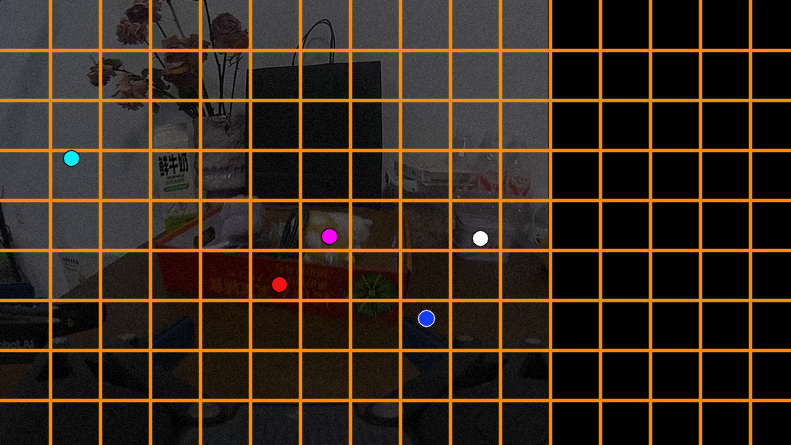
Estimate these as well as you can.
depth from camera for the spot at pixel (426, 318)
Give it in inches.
12.7 in

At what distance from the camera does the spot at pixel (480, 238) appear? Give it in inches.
17.3 in

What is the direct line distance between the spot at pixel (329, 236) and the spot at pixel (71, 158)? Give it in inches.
38.6 in

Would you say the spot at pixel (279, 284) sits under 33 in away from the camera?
Yes

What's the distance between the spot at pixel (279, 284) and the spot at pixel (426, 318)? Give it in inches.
7.1 in

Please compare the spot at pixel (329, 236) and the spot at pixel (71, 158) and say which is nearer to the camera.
The spot at pixel (329, 236)

